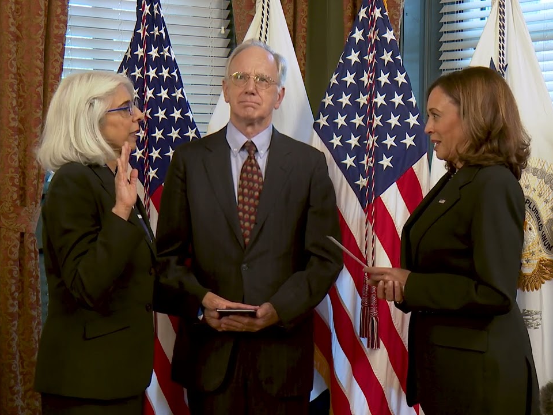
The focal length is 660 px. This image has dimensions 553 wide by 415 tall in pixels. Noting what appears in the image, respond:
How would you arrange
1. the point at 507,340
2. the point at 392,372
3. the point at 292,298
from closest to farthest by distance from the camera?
1. the point at 507,340
2. the point at 292,298
3. the point at 392,372

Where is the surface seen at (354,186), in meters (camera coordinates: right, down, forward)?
(0.35, -0.09, 2.94)

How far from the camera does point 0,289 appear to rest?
10.3 ft

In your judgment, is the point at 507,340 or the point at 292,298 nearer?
the point at 507,340

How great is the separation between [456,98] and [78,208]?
1.14m

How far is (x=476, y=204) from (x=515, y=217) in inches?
4.5

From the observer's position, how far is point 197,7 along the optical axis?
4.03 m

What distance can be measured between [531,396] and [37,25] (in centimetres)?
266

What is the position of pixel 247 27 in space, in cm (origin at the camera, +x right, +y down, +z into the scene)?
(-16, -103, 380)

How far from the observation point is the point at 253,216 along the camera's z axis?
2463 mm

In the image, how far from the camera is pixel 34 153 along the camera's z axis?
314 centimetres

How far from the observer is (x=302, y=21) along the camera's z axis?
3.80m

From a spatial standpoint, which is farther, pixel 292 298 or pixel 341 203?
pixel 341 203

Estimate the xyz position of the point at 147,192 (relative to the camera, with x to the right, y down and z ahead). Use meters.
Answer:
(-0.60, -0.07, 3.09)

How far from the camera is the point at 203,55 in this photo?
13.3 ft

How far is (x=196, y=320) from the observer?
7.93ft

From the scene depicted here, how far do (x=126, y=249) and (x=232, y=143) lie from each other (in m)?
0.83

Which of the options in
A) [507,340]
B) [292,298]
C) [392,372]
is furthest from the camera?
[392,372]

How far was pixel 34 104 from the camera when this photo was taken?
125 inches

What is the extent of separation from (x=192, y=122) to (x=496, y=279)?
184 cm

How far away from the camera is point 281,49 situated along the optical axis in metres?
3.24

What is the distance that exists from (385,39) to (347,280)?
1103mm
